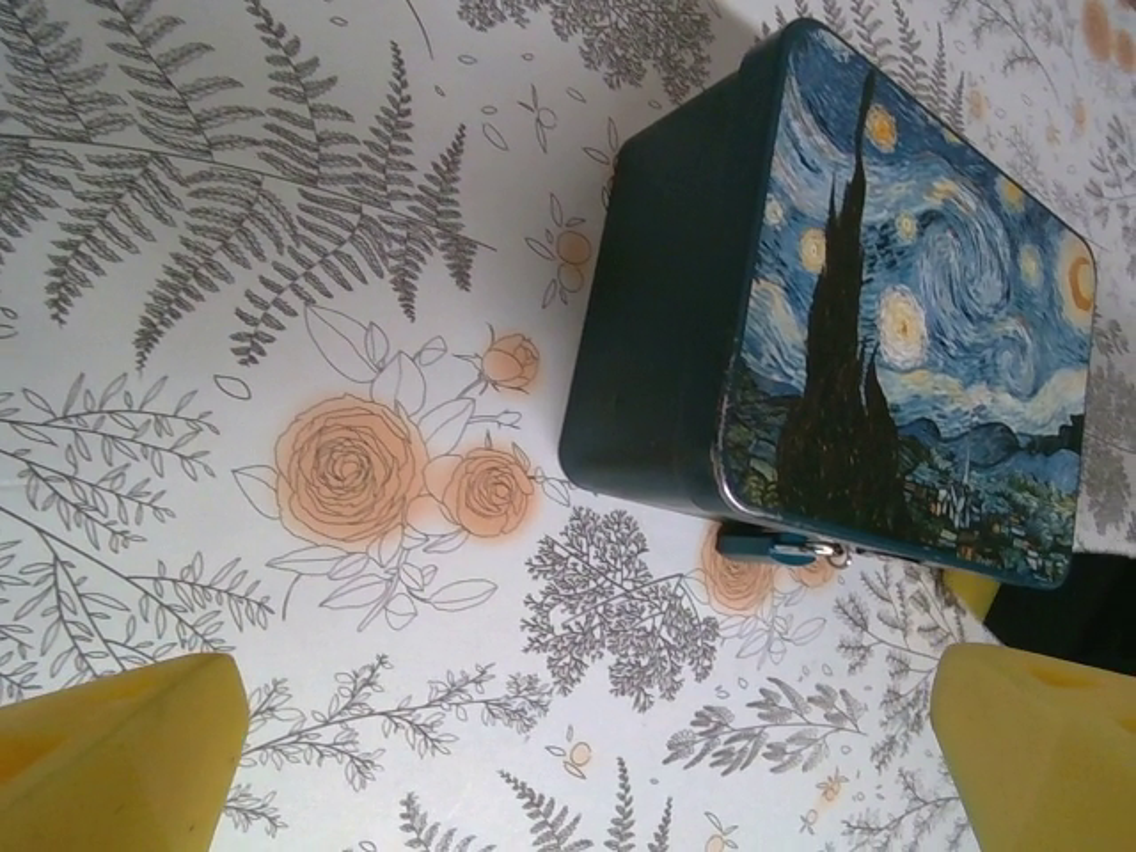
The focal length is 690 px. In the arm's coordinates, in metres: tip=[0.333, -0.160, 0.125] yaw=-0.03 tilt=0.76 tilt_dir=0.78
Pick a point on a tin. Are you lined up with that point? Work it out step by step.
Tin: at (657, 320)
Going straight down, the gripper lands at: (362, 580)
Offset right in the picture ~ 0.066 m
Offset up in the picture ~ 0.069 m
Picture right, in the arm's axes = (cos(yaw), sin(yaw)) = (cos(-0.03), sin(-0.03)) = (1.000, -0.030)
Picture up, in the arm's axes = (-sin(yaw), cos(yaw)) = (0.030, 1.000)
Move = offset right * picture right + offset up * picture up = 0.066 * (1.000, -0.030) + 0.069 * (0.030, 1.000) = (0.068, 0.067) m
New position = tip + move = (0.333, -0.160) + (0.068, 0.067) = (0.401, -0.093) m
Length of the move = sqrt(0.068**2 + 0.067**2) = 0.095 m
Lined up (within 0.02 m)? 0.095 >= 0.02, so no
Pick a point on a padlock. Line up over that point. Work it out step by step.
Padlock: at (781, 551)
Going straight down, the gripper lands at: (362, 580)
Offset right in the picture ~ 0.128 m
Offset up in the picture ~ 0.002 m
Picture right, in the arm's axes = (cos(yaw), sin(yaw)) = (cos(-0.03), sin(-0.03)) = (1.000, -0.030)
Picture up, in the arm's axes = (-sin(yaw), cos(yaw)) = (0.030, 1.000)
Move = offset right * picture right + offset up * picture up = 0.128 * (1.000, -0.030) + 0.002 * (0.030, 1.000) = (0.128, -0.002) m
New position = tip + move = (0.333, -0.160) + (0.128, -0.002) = (0.461, -0.162) m
Length of the move = sqrt(0.128**2 + (-0.002)**2) = 0.128 m
Lined up before moving (within 0.02 m)? 0.128 >= 0.02, so no
